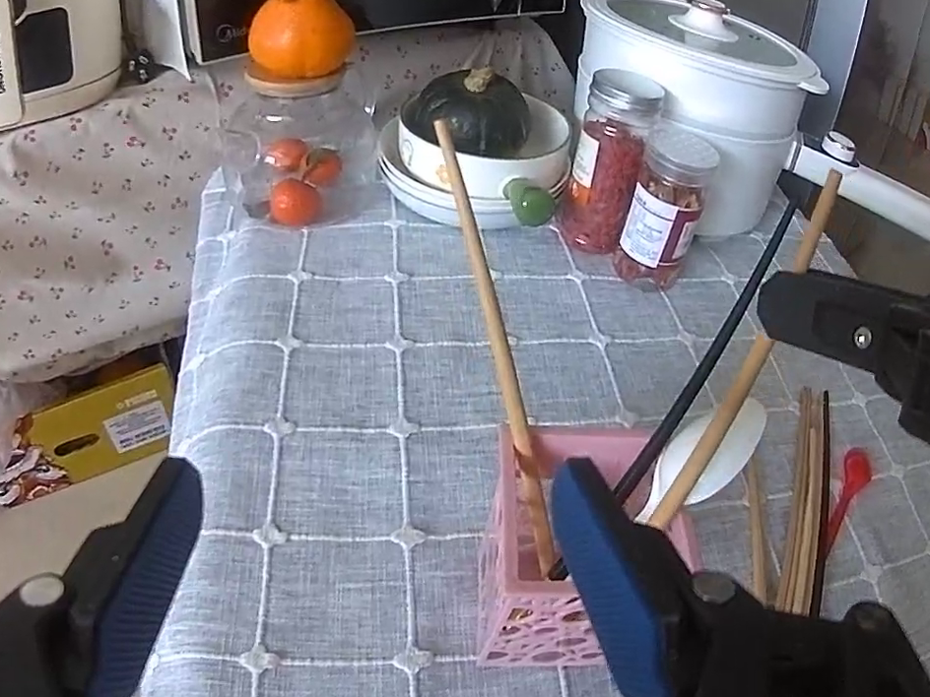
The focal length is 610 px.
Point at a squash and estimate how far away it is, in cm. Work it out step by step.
Position in the image: (486, 114)
Edges: (419, 91), (530, 128)
Size in the image = √((530 − 419)² + (128 − 91)²) = 117 px
True size ≈ 9.8 cm
Distance = focal length × true size ÷ size in the image = 610 × 9.8 ÷ 117 = 51.1 cm
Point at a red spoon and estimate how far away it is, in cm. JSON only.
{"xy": [857, 466], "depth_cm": 30.9}
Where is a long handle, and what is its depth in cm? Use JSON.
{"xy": [529, 470], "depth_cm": 23.5}
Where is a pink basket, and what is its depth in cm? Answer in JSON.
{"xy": [529, 616], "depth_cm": 20.7}
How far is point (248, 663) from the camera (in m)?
0.25
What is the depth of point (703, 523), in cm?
30.0
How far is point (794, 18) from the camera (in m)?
0.53
